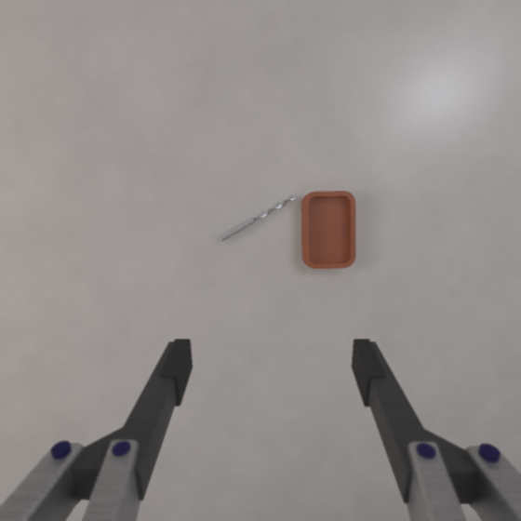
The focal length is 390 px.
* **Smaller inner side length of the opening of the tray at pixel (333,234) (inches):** 1.6 inches
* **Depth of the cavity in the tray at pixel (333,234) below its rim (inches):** 0.3 inches
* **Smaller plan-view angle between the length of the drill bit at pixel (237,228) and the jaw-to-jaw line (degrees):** 29°
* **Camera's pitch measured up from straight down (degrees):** 6°
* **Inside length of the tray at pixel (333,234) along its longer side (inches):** 2.5 inches
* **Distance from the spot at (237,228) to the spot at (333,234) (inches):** 3.6 inches
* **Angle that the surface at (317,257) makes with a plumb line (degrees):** 90°
